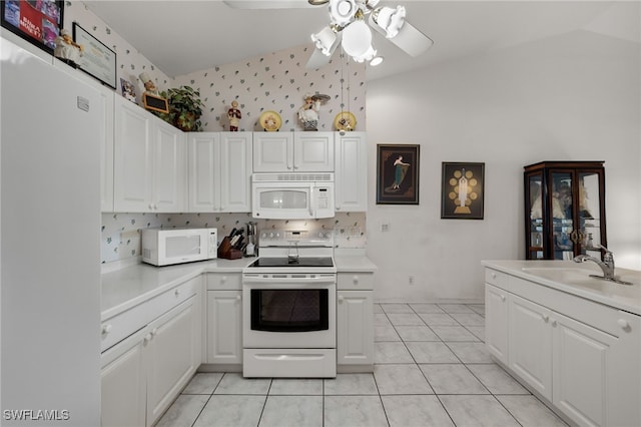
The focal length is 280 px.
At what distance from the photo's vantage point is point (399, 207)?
4062mm

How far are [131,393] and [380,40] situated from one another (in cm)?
363

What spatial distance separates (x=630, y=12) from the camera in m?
3.28

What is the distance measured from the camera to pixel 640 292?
1.50 metres

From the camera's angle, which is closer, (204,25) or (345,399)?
(345,399)

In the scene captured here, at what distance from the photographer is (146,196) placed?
6.87 ft

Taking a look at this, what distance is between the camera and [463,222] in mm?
4051

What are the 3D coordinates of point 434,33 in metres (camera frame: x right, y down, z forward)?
(1.30, -2.05, 3.17)

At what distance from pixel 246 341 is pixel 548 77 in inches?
204

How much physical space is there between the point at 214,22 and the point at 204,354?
8.96 ft

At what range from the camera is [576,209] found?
3.64m

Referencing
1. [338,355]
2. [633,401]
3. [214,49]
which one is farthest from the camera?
[214,49]

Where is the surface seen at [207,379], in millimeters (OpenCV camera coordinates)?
(-888, 1307, 2191)

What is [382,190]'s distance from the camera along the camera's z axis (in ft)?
13.3

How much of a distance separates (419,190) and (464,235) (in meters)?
0.92

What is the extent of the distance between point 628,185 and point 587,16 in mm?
2345

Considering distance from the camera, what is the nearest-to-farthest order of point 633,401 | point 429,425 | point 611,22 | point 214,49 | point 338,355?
1. point 633,401
2. point 429,425
3. point 338,355
4. point 214,49
5. point 611,22

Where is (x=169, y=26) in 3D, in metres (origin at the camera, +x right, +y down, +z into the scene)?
(-1.22, -1.52, 2.26)

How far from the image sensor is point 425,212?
13.3 feet

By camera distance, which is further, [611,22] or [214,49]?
[611,22]

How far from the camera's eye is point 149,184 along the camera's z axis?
213cm

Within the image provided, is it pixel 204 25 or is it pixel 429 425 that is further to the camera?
pixel 204 25

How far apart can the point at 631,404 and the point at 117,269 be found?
10.5 feet
